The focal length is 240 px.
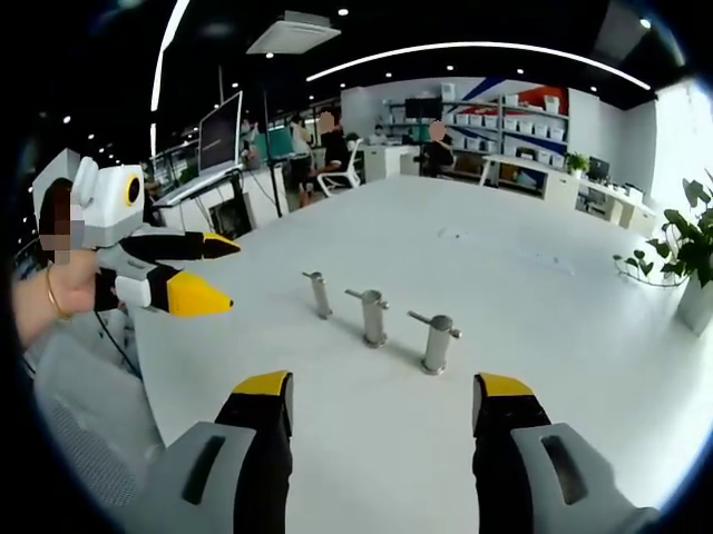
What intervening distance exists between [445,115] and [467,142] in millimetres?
830

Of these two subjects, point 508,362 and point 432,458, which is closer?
point 432,458

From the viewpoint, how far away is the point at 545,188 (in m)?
2.024

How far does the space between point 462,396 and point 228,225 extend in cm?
262.6

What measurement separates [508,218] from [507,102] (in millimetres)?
4795

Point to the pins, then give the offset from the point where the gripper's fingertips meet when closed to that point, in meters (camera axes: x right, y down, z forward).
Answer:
[373,317], offset (-0.001, -0.017, 0.102)

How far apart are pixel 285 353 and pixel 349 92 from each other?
6363 millimetres

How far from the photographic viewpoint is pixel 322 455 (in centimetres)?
14.7

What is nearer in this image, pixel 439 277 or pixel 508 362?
pixel 508 362

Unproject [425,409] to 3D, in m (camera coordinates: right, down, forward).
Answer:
(0.048, 0.124, 0.181)

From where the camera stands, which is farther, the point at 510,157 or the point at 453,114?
the point at 453,114

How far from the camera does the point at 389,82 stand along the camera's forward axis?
4.248 meters

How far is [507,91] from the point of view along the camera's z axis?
3.193 meters

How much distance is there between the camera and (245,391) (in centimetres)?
7.9

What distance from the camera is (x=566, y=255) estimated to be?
1.262 ft

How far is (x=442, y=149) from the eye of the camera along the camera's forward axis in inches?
135.81

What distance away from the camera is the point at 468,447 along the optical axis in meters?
0.143

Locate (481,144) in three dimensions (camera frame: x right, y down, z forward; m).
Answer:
(2.301, -2.644, 3.987)
